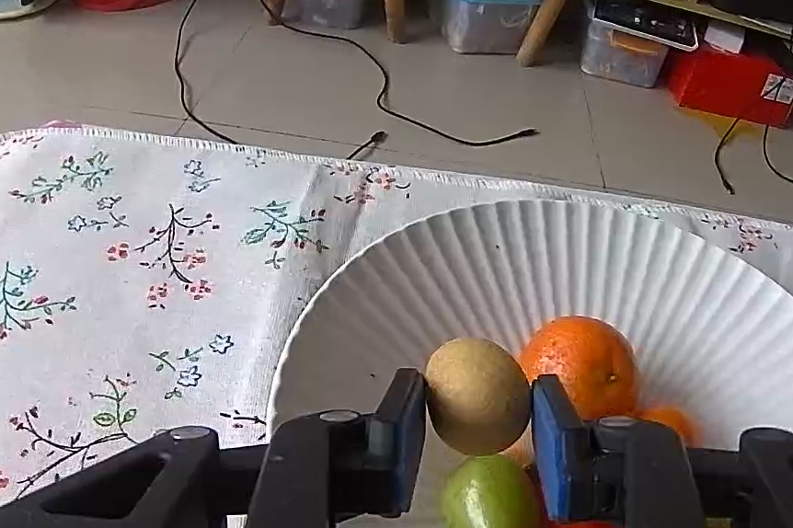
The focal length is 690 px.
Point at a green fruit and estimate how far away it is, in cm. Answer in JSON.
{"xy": [491, 510], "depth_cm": 17.4}
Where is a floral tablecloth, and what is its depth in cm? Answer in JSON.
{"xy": [65, 265], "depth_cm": 25.3}
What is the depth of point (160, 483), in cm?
7.9
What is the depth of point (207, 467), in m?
0.09
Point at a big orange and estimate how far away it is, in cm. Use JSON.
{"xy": [583, 367], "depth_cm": 21.1}
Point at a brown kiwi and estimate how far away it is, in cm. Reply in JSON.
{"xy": [476, 407], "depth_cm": 14.6}
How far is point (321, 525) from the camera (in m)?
0.07
